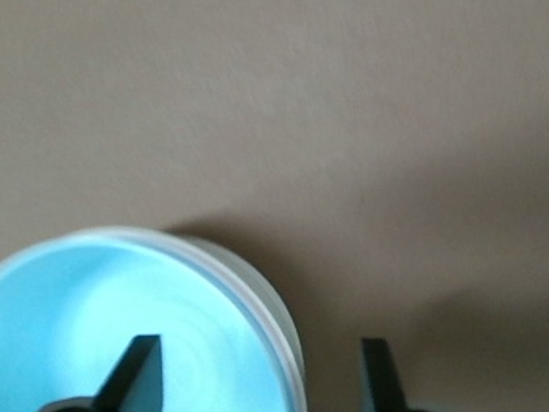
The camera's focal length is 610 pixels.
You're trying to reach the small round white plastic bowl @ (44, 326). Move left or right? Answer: left
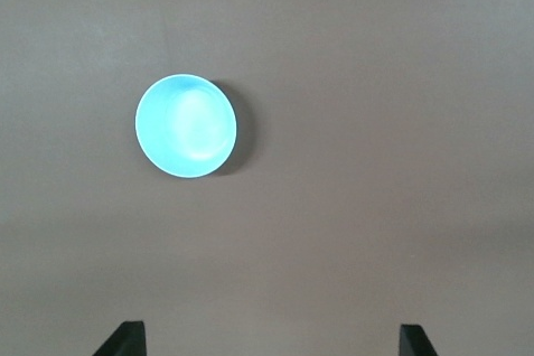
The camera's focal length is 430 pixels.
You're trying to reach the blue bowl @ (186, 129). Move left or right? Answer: left
